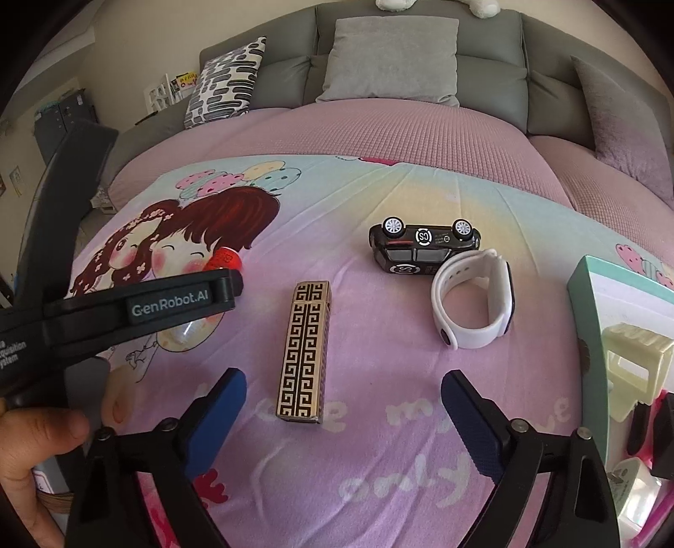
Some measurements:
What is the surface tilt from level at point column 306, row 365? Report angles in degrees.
~2°.

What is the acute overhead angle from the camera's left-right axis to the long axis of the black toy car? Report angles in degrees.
~7°.

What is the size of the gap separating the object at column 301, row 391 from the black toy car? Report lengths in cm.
~3.3 cm.

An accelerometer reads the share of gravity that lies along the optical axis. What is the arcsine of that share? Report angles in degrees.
~48°.

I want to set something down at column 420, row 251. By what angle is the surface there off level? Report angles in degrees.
~51°.

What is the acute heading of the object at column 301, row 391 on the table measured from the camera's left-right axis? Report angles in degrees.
~87°.

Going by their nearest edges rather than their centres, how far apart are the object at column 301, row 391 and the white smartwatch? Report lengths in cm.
~5.6 cm.

